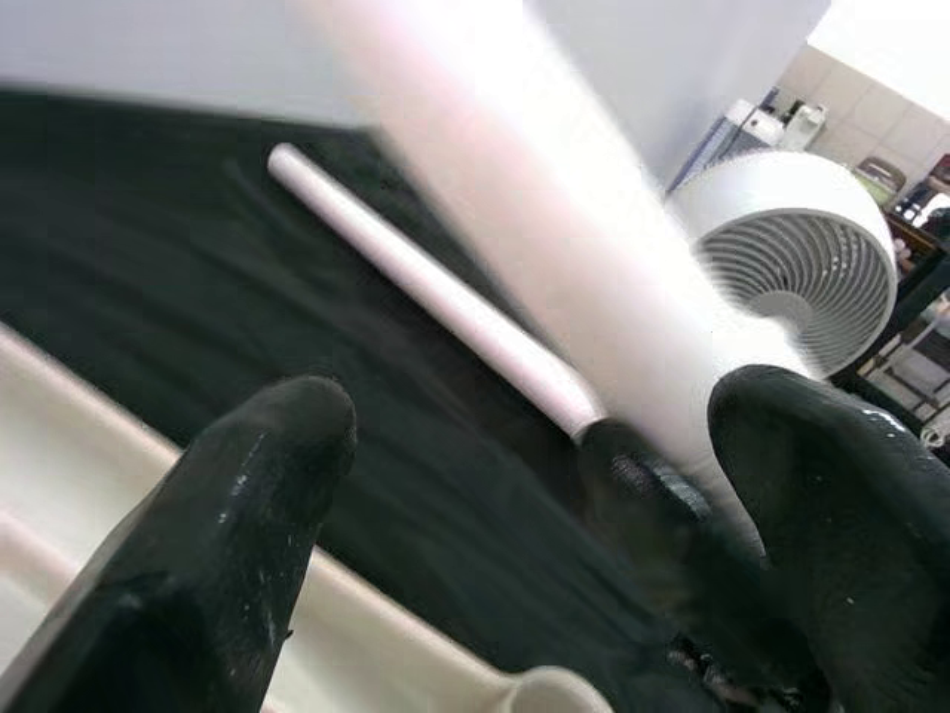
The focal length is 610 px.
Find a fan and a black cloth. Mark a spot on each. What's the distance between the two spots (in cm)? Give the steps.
Fan: at (790, 236), depth ≈ 80.4 cm
Black cloth: at (164, 268), depth ≈ 37.3 cm
Difference across the image ≈ 61.5 cm
Depth difference = 80.4 − 37.3 = 43.1 cm
Distance = √(difference across the image² + depth difference²) = √(61.5² + 43.1²) = 75.1 cm
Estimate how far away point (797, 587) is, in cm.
7.8
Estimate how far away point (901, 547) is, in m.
0.060
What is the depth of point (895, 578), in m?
0.061
